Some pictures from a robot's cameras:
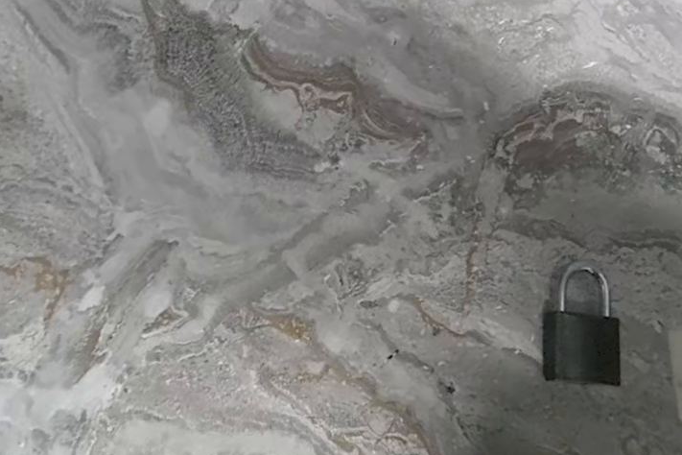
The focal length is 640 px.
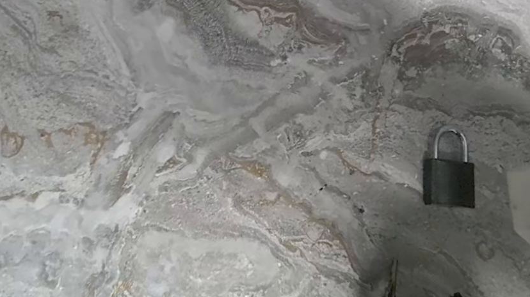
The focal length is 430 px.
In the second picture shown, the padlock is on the right.
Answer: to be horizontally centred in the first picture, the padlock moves left.
